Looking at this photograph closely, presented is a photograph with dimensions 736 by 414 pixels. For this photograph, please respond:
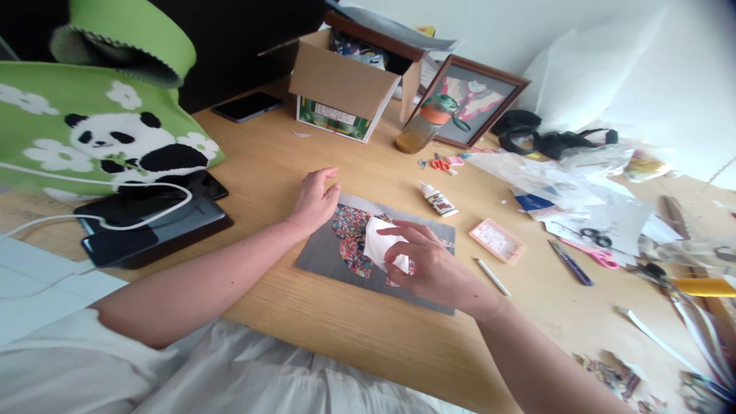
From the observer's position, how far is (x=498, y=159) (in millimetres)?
626

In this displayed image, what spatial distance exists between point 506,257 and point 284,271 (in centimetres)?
41.6

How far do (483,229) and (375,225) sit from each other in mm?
245

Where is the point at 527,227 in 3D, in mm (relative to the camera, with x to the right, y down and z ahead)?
(363, 63, 497)

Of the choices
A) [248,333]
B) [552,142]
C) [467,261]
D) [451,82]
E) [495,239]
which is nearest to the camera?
[248,333]

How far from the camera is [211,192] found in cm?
35.7

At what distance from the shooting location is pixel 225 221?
251 mm

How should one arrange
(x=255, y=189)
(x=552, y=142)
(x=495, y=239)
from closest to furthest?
(x=255, y=189) → (x=495, y=239) → (x=552, y=142)

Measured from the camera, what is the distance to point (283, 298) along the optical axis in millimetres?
234

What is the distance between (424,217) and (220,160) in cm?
40.6

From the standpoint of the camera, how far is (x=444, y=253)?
234 mm

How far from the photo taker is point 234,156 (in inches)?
12.72

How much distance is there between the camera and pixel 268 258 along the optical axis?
0.215m

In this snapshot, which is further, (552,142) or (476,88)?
(552,142)

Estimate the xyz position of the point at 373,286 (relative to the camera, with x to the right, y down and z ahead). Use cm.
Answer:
(0.6, 15.5, 27.9)

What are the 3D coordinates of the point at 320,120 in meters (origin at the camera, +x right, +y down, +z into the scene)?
(-0.115, -0.275, 0.427)

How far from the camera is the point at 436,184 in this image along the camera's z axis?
18.71 inches

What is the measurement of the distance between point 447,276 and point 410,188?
26.7 centimetres

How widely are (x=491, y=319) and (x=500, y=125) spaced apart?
0.830 metres

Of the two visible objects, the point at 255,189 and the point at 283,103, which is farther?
the point at 283,103

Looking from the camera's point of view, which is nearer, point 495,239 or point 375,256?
point 375,256

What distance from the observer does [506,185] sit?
1.873ft

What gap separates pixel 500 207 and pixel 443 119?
0.305 meters
